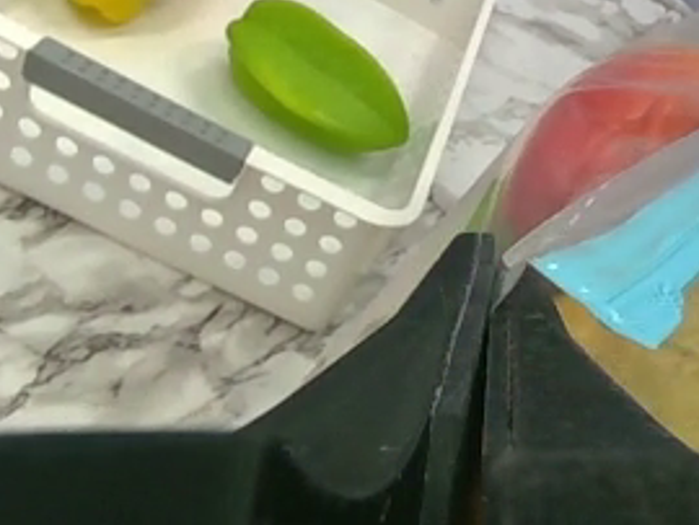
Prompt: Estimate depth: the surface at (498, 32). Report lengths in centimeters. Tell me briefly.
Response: Somewhere near 66.5 cm.

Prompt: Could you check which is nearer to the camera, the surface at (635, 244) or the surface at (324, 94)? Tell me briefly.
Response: The surface at (635, 244) is in front.

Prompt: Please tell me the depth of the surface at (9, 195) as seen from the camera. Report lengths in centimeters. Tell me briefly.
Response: The surface at (9, 195) sits about 42.2 cm away.

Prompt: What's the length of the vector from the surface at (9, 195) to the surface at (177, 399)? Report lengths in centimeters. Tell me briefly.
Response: It comes to 10.8 cm.

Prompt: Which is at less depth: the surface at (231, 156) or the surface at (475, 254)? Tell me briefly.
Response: The surface at (475, 254).

